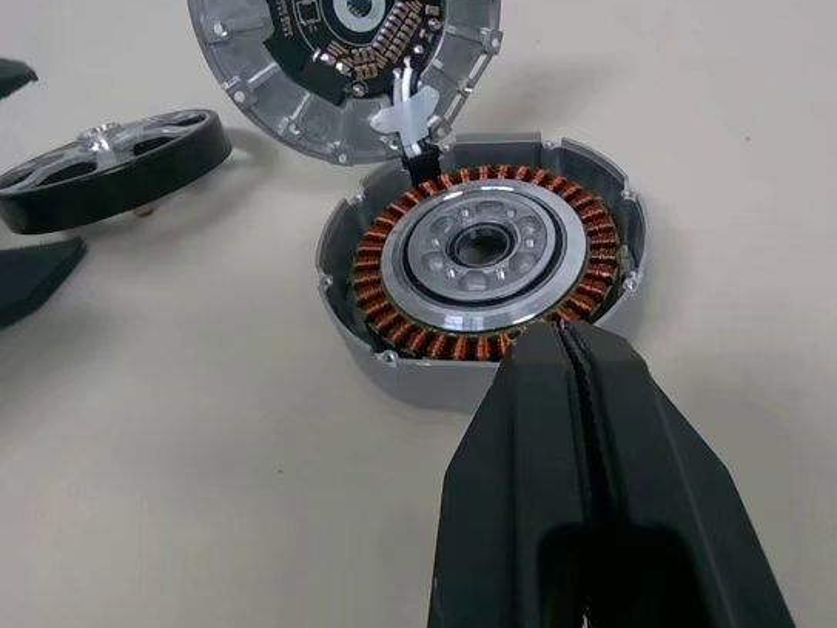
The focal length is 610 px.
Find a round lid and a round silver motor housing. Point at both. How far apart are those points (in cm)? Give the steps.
Round lid: at (347, 19), depth: about 17.9 cm
Round silver motor housing: at (426, 383), depth: about 16.2 cm
Difference across the image: about 10.7 cm
Depth difference = 17.9 - 16.2 = 1.7 cm
Straight-line distance = sqrt(difference across the image^2 + depth difference^2) = sqrt(10.7^2 + 1.7^2) = 10.8 cm
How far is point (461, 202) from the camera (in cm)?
18.6
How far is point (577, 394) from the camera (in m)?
0.075
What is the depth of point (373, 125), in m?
0.189
